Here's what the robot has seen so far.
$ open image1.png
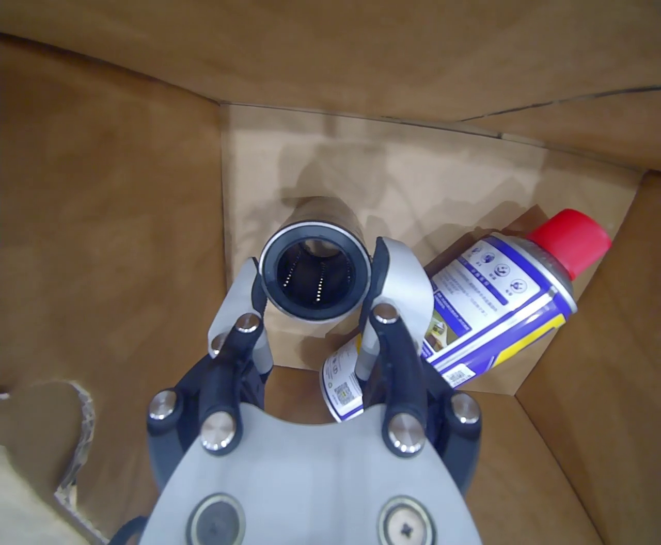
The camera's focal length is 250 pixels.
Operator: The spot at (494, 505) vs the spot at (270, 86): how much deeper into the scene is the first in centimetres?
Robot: 4.6 cm
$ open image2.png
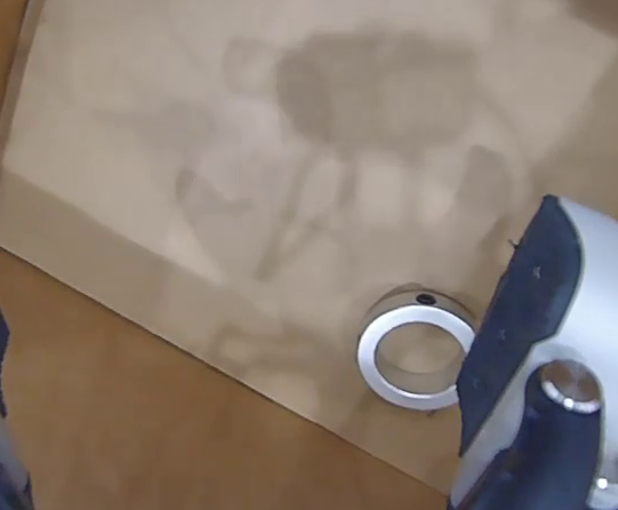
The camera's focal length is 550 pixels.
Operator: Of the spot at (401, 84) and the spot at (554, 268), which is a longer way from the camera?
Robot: the spot at (401, 84)
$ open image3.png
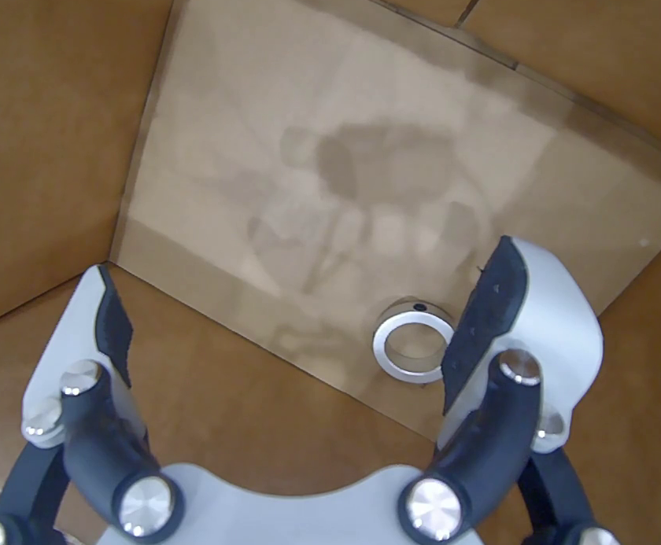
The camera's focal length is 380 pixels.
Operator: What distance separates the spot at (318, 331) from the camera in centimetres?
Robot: 25.2 cm
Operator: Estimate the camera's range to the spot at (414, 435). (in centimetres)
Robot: 26.5 cm
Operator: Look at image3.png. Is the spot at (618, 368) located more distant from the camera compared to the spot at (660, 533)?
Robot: yes
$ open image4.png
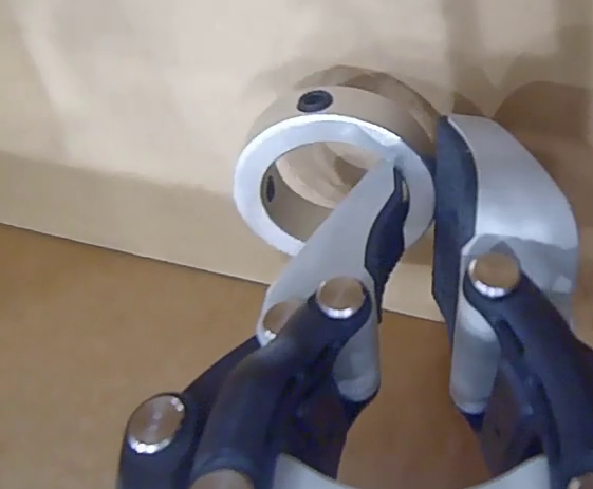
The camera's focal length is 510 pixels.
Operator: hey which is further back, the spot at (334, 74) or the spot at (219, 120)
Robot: the spot at (219, 120)
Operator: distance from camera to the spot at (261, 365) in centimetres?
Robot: 8.2 cm
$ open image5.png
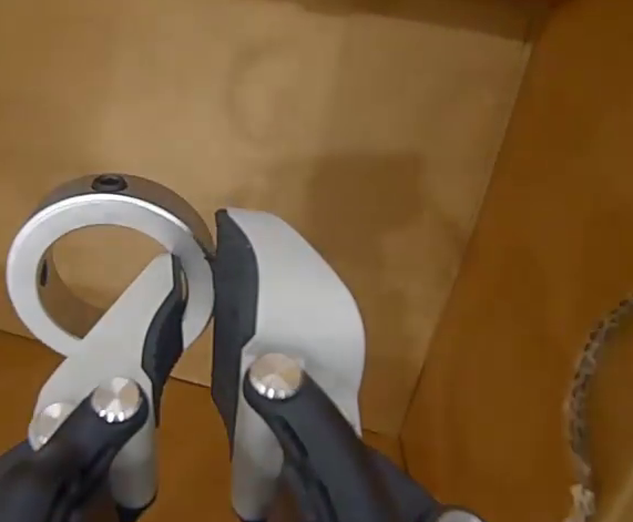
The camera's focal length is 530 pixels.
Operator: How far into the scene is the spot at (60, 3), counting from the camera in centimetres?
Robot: 25.0 cm
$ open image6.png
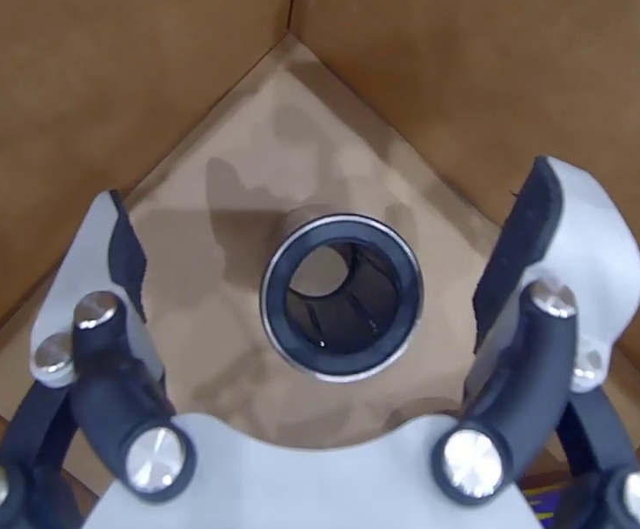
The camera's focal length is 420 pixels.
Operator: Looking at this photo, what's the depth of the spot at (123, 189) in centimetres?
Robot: 17.3 cm
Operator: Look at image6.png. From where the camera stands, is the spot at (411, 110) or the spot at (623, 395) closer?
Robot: the spot at (411, 110)
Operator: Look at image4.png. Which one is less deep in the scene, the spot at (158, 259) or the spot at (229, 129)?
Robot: the spot at (229, 129)
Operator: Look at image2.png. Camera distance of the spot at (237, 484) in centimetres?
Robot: 22.0 cm
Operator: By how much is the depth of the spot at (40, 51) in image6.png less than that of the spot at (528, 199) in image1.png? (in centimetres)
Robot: 8.7 cm
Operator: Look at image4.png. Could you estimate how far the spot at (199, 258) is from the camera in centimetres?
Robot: 20.4 cm
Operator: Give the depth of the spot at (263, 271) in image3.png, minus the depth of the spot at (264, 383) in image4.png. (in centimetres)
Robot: 16.3 cm
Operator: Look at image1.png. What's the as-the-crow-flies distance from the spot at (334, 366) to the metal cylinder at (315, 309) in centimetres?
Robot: 8.6 cm
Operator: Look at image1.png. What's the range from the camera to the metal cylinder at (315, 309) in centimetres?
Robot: 11.5 cm
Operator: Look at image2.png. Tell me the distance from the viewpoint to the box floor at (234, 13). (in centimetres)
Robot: 19.9 cm
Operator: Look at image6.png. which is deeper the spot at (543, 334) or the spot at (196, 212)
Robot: the spot at (196, 212)
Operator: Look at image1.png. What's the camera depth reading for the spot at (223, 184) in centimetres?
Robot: 17.0 cm
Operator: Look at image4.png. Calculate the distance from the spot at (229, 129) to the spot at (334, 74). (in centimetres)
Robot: 4.0 cm
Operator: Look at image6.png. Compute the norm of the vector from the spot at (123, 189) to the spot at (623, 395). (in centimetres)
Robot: 27.9 cm
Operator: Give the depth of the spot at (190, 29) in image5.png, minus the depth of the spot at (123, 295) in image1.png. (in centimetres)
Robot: 15.1 cm
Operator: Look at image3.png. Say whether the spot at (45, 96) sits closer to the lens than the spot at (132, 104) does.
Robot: yes
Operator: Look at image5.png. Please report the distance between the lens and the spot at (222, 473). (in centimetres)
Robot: 23.0 cm
